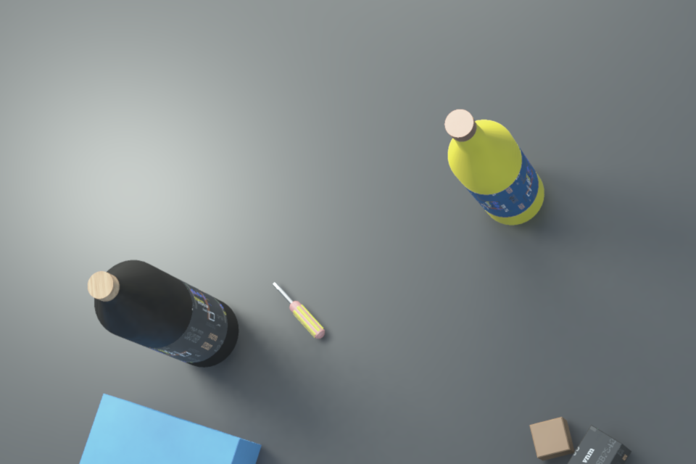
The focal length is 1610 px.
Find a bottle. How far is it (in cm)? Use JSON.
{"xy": [493, 168], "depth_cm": 174.3}
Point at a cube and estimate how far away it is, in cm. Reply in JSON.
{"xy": [552, 438], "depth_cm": 182.8}
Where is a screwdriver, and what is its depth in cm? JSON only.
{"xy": [303, 315], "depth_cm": 197.1}
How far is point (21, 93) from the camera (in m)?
2.171
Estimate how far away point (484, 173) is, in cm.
174.6
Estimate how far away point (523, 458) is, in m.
1.871
